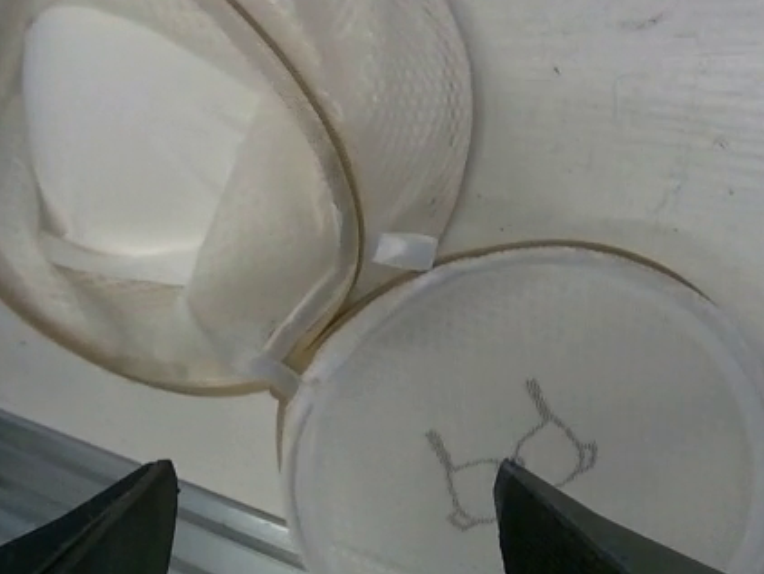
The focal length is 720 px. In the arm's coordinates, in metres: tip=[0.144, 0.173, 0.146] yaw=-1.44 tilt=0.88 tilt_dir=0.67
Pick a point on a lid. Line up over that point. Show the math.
Lid: pixel (540, 448)
Where the gripper would land: (526, 368)
Gap right in the image ≈ 0.006 m
Gap up in the image ≈ -0.029 m
Image right, in the arm's axes = (cos(yaw), sin(yaw)) = (cos(-1.44), sin(-1.44)) = (0.130, -0.991)
Image up, in the arm's axes = (-sin(yaw), cos(yaw)) = (0.991, 0.130)
Move = gap right × image right + gap up × image up = 0.006 × (0.130, -0.991) + (-0.029) × (0.991, 0.130) = (-0.028, -0.010) m
Goal = tip + move = (0.144, 0.173) + (-0.028, -0.010) = (0.116, 0.163) m
Distance to move = √((-0.028)² + (-0.010)²) = 0.030 m
Lined up before moving (within 0.02 m)? 0.030 ≥ 0.02, so no
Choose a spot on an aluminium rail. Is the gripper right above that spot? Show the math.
Aluminium rail: pixel (214, 547)
Where the gripper would land: (526, 368)
Gap right in the image ≈ -0.154 m
Gap up in the image ≈ -0.105 m
Image right, in the arm's axes = (cos(yaw), sin(yaw)) = (cos(-1.44), sin(-1.44)) = (0.130, -0.991)
Image up, in the arm's axes = (-sin(yaw), cos(yaw)) = (0.991, 0.130)
Move = gap right × image right + gap up × image up = -0.154 × (0.130, -0.991) + (-0.105) × (0.991, 0.130) = (-0.124, 0.139) m
Goal = tip + move = (0.144, 0.173) + (-0.124, 0.139) = (0.020, 0.312) m
Distance to move = √((-0.124)² + 0.139²) = 0.186 m
Lined up (within 0.02 m)? 0.186 ≥ 0.02, so no
